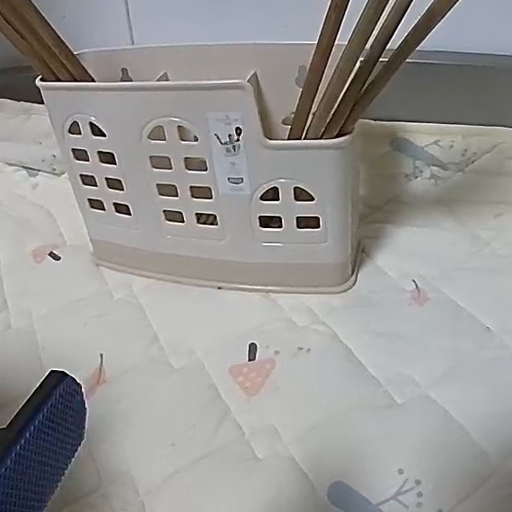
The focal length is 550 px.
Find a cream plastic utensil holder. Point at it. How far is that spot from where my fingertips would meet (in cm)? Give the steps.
Where the fingertips would meet: pixel (308, 372), depth ≈ 12.9 cm
Cream plastic utensil holder: pixel (181, 182), depth ≈ 31.7 cm
Ahead = object depth - fingertip depth = 31.7 - 12.9 = 18.8 cm
Right of the fingertips ≈ -7.2 cm
Down from the fingertips ≈ -5.8 cm
Straight-line distance = √(ahead² + right² + down²) = √(18.8² + (-7.2)² + (-5.8)²) = 21.0 cm
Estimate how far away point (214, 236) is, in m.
0.34
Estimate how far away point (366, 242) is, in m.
0.39
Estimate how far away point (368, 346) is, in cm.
30.9
